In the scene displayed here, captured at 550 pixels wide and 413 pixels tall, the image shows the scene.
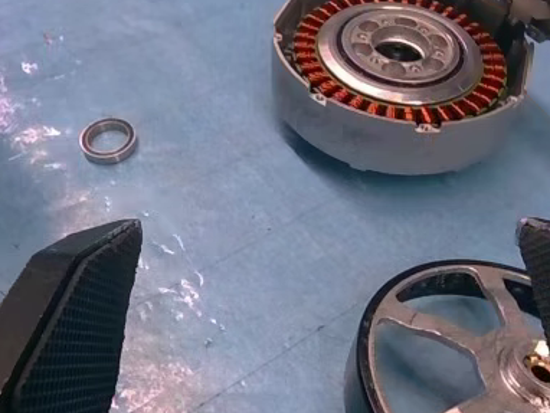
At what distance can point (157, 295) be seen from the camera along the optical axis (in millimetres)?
176

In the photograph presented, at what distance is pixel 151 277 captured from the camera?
0.180 metres

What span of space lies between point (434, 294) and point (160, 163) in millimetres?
105

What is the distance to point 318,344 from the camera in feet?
0.553

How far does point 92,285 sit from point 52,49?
7.71 inches

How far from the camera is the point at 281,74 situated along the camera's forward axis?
20.1cm

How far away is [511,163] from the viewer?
21.7cm

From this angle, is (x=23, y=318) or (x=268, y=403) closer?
(x=23, y=318)

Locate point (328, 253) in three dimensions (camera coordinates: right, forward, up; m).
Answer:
(0.018, 0.188, -0.015)

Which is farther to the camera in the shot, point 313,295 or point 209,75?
point 209,75

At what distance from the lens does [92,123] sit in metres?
0.218

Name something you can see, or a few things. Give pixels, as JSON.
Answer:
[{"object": "spoked rotor", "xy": [477, 377]}]

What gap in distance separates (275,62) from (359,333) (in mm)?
105

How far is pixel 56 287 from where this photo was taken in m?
0.074

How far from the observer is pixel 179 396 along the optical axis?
0.158 metres

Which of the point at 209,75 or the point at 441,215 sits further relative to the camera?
the point at 209,75

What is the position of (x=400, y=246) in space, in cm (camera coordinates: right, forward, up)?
(4.2, 19.1, -1.3)

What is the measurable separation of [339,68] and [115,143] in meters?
0.088
